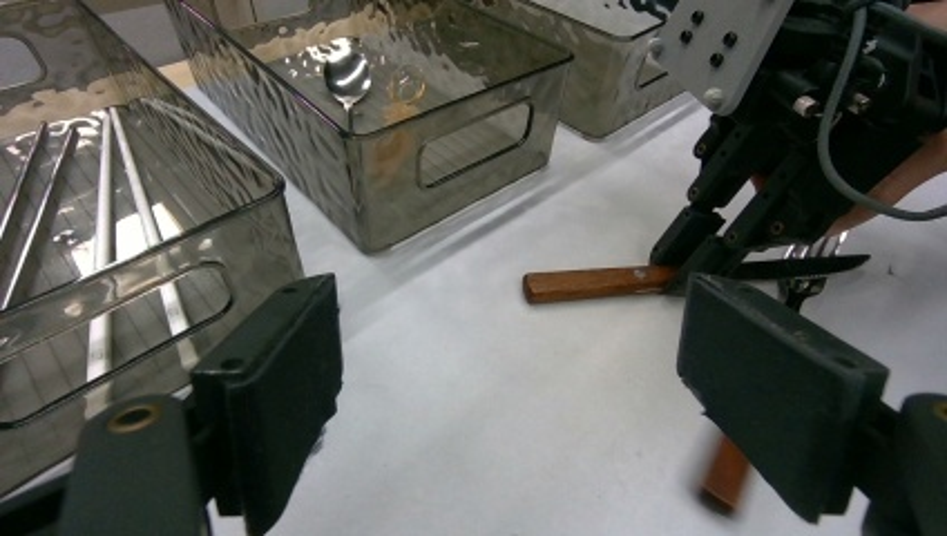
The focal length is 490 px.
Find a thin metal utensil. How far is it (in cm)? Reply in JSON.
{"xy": [74, 132], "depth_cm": 32.6}
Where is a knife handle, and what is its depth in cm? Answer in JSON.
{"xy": [550, 286], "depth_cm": 24.9}
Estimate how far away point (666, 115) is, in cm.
39.4
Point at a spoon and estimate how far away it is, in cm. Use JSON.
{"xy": [347, 72], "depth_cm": 36.4}
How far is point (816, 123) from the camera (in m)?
0.18
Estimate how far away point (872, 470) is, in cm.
6.2
